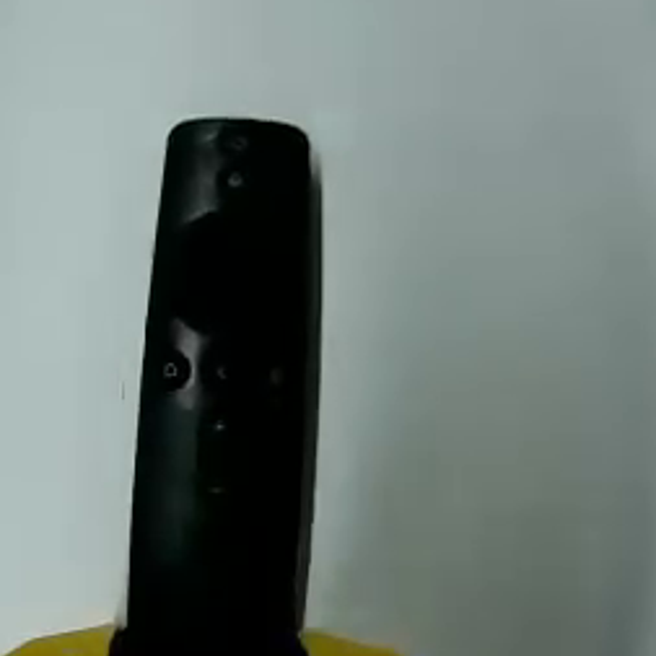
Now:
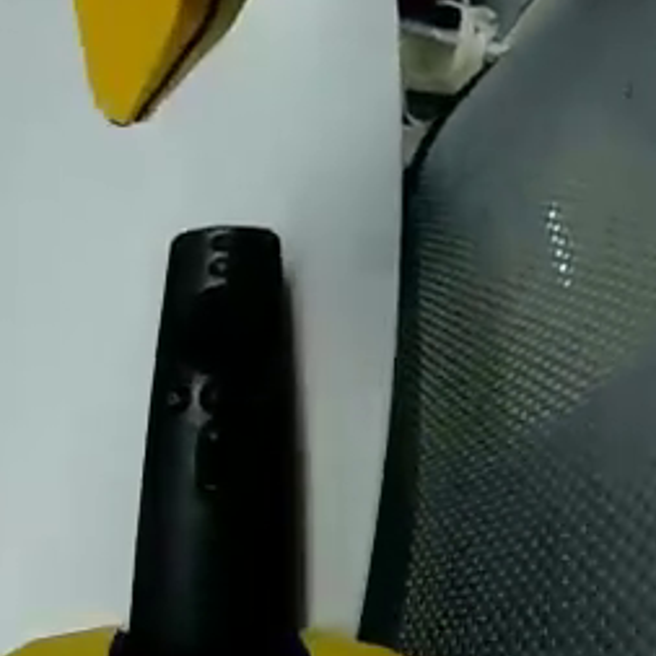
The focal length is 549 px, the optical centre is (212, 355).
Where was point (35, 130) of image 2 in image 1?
[365, 1]
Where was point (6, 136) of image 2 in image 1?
[325, 5]
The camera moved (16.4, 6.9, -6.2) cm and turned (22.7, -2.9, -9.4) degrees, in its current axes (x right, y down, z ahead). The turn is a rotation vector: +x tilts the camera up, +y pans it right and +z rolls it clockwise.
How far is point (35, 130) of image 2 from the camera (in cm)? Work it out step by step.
Same point in image 1: (365, 1)
Lens distortion: too large to triangulate
Depth by eye ≈ 24.8 cm
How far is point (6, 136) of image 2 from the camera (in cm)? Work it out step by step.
Same point in image 1: (325, 5)
Lens distortion: too large to triangulate
Depth by eye ≈ 24.8 cm
